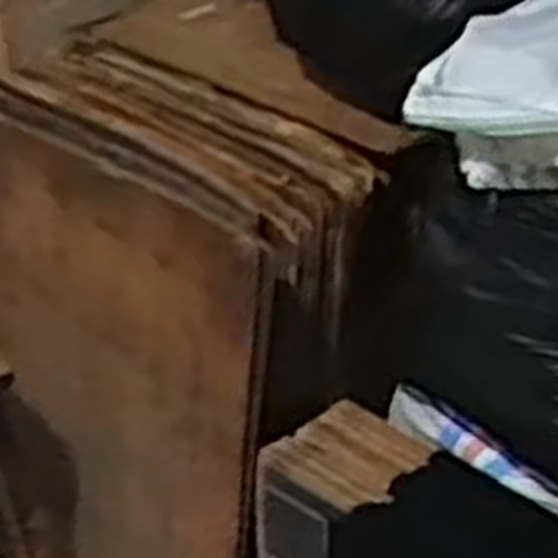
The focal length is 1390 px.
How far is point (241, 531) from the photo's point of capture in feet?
5.543

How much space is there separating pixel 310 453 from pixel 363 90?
1.733ft

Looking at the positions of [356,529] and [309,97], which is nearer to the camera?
[356,529]

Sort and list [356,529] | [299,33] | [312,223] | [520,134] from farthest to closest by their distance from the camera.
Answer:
[299,33] → [312,223] → [356,529] → [520,134]

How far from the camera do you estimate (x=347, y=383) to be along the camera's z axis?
154.2 centimetres

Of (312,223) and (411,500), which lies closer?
(411,500)

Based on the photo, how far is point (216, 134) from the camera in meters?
1.720

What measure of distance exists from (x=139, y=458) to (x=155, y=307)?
0.728ft

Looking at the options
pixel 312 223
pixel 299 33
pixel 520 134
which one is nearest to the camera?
pixel 520 134

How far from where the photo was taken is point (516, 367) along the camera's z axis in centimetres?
134.0

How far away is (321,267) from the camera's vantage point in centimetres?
151.1

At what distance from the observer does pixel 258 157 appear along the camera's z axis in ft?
5.464

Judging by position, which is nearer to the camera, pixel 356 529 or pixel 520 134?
pixel 520 134

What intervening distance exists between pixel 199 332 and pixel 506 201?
443 mm

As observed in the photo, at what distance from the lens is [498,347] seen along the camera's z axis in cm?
135.3

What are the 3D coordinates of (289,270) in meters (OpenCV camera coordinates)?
(0.011, -0.008, 1.532)

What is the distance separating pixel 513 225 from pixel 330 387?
1.090 feet

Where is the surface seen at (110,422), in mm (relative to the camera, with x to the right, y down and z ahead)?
(-221, 187, 1826)

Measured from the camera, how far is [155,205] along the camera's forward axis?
5.402ft

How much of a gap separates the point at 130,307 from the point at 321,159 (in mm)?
305

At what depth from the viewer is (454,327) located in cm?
138.6

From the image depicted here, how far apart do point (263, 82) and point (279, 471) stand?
0.540m

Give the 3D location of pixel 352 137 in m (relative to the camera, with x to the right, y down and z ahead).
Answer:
(0.086, -0.162, 1.635)
